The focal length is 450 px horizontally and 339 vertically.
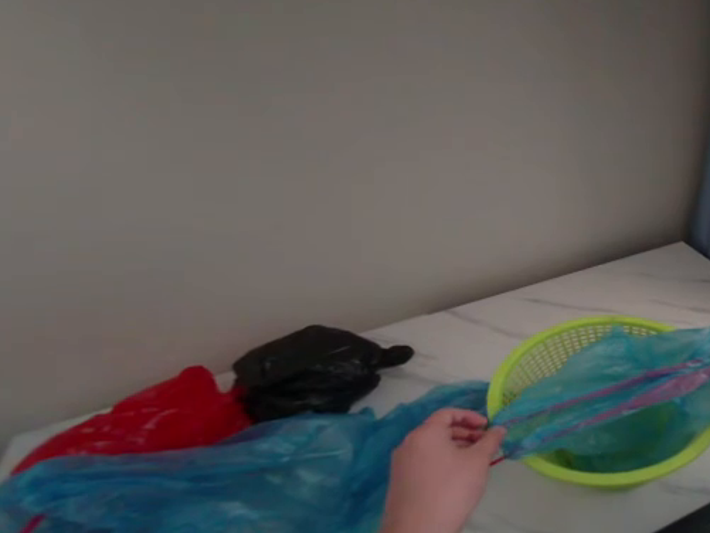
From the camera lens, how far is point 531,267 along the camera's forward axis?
803mm

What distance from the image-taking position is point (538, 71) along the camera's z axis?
2.351 feet

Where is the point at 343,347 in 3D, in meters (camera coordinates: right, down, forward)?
(-0.019, 0.163, 0.781)

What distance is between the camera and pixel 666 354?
1.268ft

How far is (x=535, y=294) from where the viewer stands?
2.762 feet

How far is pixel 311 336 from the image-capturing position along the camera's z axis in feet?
2.670

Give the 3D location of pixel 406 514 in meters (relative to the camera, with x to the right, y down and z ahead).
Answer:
(0.025, 0.221, 0.319)

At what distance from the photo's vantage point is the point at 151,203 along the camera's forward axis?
3.481 feet

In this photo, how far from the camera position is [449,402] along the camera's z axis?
2.251ft

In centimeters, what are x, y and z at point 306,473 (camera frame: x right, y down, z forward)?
(-5.7, 33.5, 64.3)

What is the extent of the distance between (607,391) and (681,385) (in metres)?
0.071

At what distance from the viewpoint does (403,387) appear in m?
0.792

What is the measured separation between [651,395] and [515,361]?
0.620ft

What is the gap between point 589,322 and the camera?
48.9 centimetres
